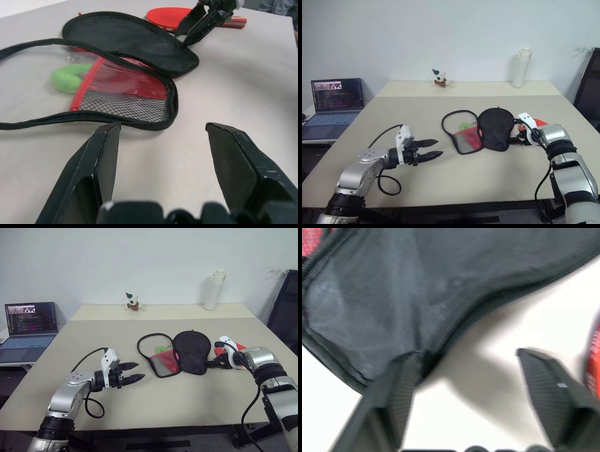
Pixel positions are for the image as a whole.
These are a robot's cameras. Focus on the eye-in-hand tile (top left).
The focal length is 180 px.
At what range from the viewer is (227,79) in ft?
1.001

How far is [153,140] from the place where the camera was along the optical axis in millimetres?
198

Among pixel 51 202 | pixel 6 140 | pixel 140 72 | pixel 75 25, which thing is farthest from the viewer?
pixel 75 25

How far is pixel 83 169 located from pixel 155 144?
13.7cm

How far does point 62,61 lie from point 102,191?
0.887 ft

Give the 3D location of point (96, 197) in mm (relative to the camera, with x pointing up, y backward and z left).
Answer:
(-29, -64, 18)

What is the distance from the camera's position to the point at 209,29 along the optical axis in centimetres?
31.5

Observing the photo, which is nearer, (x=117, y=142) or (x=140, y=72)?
(x=117, y=142)

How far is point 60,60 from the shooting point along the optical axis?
285 millimetres

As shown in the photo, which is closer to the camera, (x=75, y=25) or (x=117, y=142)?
(x=117, y=142)

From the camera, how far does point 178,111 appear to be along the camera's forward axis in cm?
23.5

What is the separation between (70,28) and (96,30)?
0.050 metres

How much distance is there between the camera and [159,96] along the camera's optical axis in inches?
9.35

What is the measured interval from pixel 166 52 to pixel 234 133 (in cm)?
28.1

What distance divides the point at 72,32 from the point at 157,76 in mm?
210

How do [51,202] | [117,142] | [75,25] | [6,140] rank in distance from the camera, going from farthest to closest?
[75,25] > [6,140] > [117,142] > [51,202]

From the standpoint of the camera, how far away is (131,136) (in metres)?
0.197

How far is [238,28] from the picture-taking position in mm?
472

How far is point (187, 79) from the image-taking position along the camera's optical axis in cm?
28.7

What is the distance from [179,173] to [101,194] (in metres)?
0.121

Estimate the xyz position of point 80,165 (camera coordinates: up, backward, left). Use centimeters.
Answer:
(-1.8, -6.3, 2.4)

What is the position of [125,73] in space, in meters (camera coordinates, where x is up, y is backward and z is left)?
(0.057, -0.259, 0.033)

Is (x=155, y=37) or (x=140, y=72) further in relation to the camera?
(x=155, y=37)
